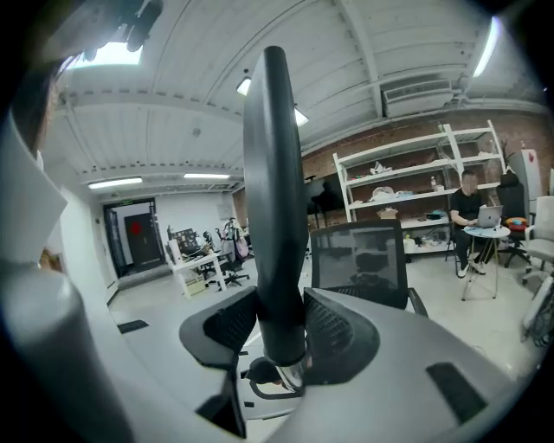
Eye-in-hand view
Seen from the camera, the point at (377, 155) lies at a depth of 6.3 feet.
The Euclidean distance from the point at (221, 153) to the point at (377, 155) measures 11.5 feet.
In the comparison between the point at (235, 189) and the point at (359, 249), the closer to the camera is the point at (359, 249).
The point at (222, 272) sits 7.1 feet from the camera.
Comparing the point at (164, 285) and the point at (166, 180), the more distant object is the point at (166, 180).
